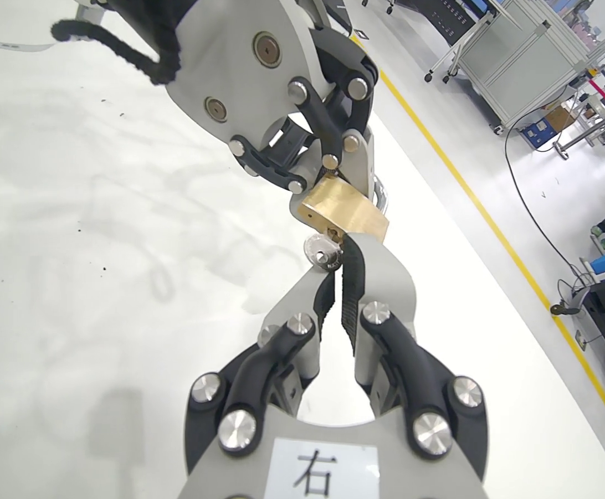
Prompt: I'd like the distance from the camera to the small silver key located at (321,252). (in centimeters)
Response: ~11.3 centimeters.

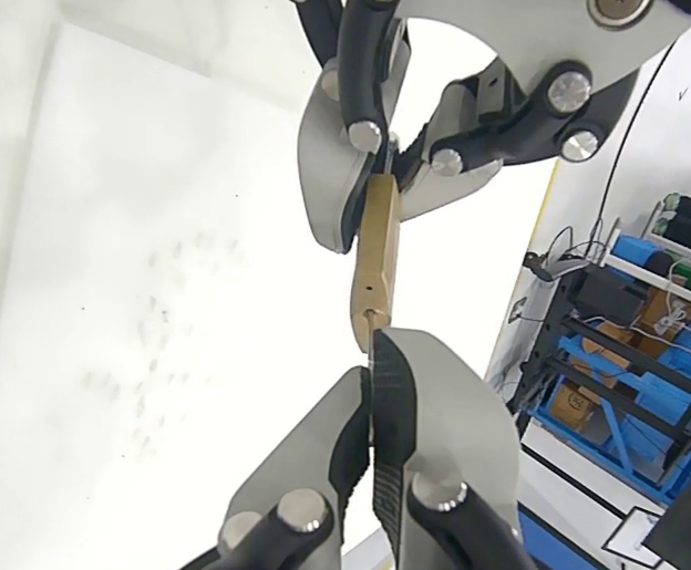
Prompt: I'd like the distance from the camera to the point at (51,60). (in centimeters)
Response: ~19.5 centimeters.

